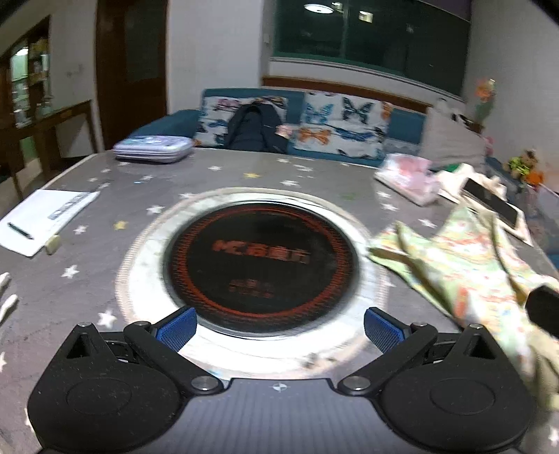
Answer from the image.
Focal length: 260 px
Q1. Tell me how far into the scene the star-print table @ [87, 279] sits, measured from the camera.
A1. Depth: 0.24 m.

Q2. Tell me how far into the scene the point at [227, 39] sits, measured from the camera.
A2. Depth: 1.45 m.

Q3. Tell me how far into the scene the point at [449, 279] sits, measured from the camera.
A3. Depth: 0.23 m.

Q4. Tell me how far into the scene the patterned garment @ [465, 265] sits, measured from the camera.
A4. Depth: 0.27 m.

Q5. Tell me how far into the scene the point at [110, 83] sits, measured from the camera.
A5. Depth: 1.71 m.

